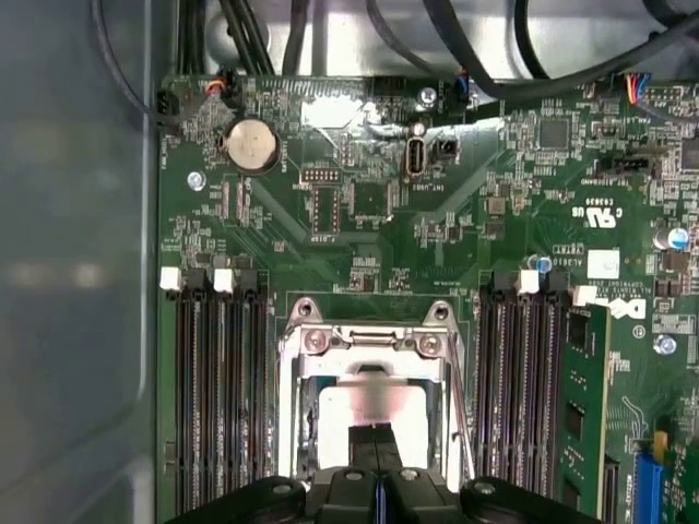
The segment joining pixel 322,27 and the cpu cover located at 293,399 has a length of 16.2cm.
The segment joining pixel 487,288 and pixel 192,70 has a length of 15.9cm.
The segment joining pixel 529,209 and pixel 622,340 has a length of 6.7cm.
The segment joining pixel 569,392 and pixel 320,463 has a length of 10.1cm.
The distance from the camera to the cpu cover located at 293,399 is 18.0cm.
